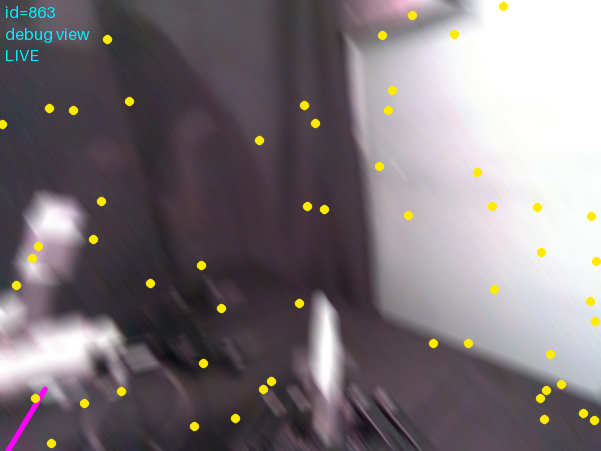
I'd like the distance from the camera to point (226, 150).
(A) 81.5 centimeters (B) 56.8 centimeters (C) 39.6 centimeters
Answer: (A)
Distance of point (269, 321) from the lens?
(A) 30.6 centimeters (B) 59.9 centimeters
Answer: (B)
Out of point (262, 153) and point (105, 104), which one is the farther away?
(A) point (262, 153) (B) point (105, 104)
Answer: (A)
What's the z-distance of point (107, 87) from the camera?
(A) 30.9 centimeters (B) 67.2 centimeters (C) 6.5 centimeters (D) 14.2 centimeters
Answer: (B)
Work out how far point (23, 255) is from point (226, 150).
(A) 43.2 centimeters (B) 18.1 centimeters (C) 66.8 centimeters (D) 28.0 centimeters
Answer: (A)
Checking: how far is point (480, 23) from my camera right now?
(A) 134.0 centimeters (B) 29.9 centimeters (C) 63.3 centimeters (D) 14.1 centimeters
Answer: (C)
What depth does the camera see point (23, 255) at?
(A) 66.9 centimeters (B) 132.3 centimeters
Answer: (A)
